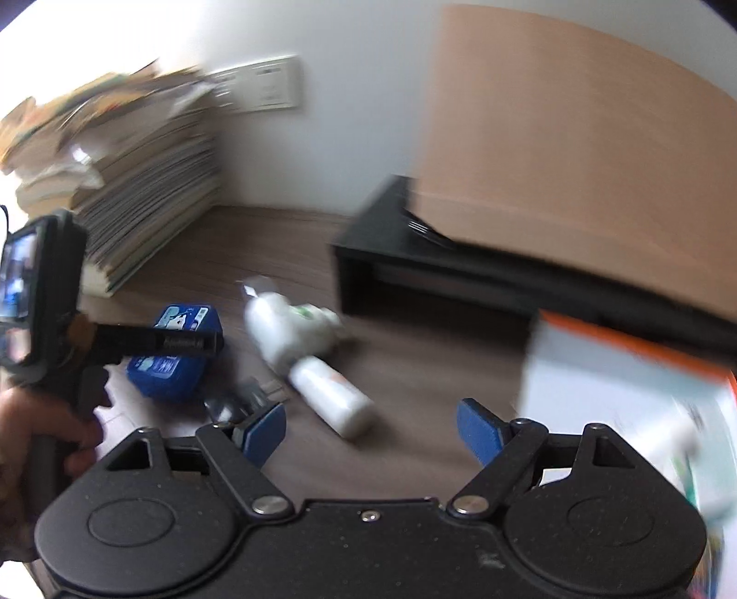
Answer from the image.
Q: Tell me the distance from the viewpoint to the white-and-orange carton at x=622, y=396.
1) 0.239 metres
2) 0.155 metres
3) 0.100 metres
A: 1
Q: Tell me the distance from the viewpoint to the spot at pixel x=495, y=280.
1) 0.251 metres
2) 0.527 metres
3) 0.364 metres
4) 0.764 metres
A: 1
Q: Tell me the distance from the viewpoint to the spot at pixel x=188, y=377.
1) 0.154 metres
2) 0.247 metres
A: 2
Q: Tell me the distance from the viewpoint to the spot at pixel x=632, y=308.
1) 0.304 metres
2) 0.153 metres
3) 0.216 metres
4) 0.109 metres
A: 3
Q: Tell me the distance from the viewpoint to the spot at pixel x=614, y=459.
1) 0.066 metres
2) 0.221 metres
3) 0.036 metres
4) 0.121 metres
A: 1
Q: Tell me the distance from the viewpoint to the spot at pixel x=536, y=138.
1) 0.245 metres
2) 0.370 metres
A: 1
